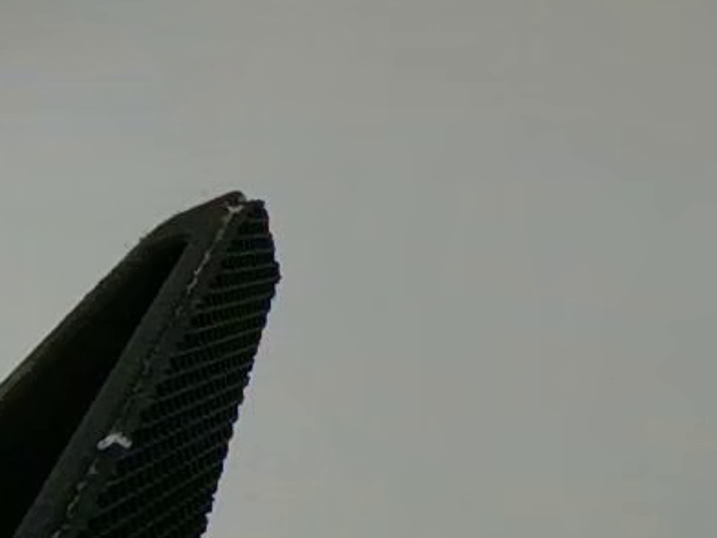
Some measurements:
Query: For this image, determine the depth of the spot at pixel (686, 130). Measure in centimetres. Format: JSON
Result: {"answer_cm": 38.2}
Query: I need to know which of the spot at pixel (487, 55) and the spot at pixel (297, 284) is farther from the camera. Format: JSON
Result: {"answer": "spot at pixel (487, 55)"}
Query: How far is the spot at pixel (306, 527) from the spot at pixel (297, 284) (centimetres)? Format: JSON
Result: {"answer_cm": 8.8}
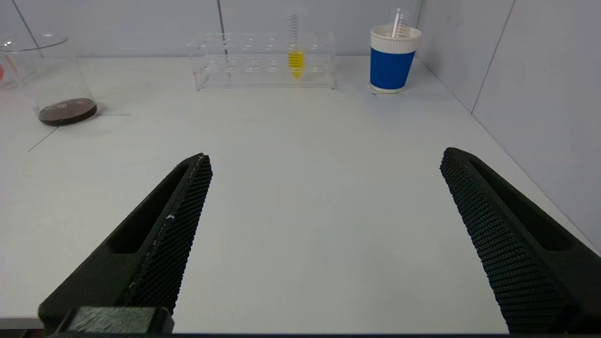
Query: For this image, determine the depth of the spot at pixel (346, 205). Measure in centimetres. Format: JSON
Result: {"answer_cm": 30.3}
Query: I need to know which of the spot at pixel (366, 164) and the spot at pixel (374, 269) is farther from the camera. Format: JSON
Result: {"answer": "spot at pixel (366, 164)"}
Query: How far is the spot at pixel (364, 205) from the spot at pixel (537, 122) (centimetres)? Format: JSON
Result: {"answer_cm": 21.2}
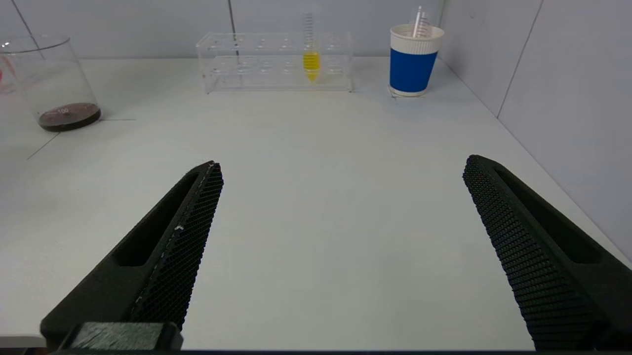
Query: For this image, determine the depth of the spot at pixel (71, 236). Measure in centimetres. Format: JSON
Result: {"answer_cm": 28.0}
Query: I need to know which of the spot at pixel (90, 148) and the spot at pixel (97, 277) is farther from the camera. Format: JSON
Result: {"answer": "spot at pixel (90, 148)"}
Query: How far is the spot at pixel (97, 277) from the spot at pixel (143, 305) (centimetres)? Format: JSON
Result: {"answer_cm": 1.5}
